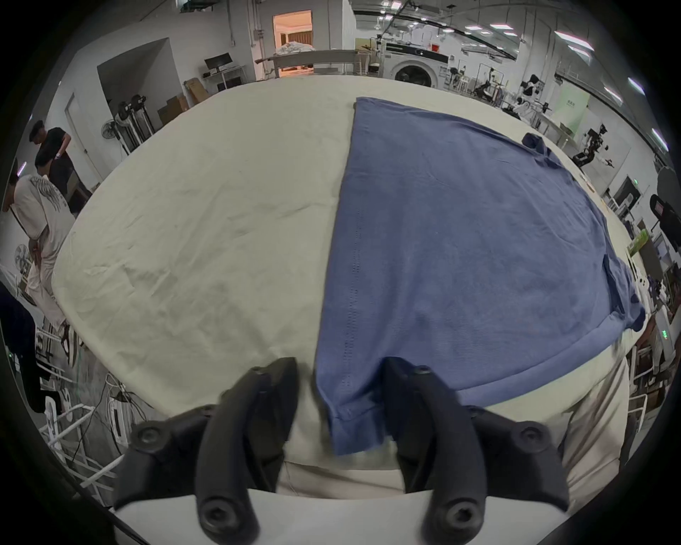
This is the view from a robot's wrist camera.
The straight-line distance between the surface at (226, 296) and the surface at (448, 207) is 20.2 cm.
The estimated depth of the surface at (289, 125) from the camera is 25.1 cm.
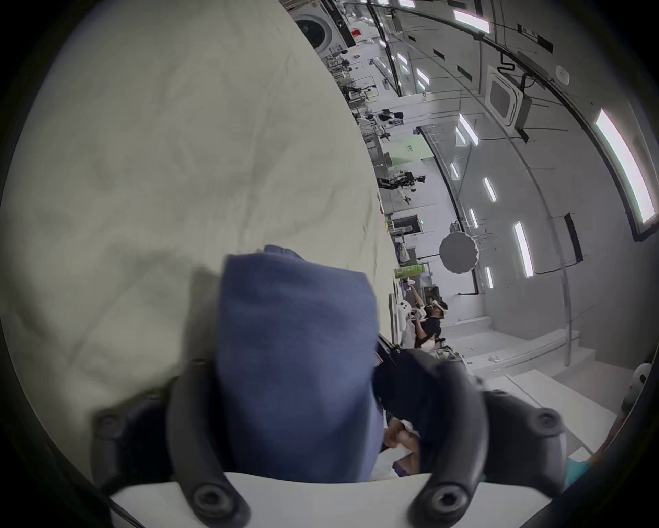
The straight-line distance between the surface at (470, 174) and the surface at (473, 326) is 725.5 cm.
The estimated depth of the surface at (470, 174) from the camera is 718.3 cm.
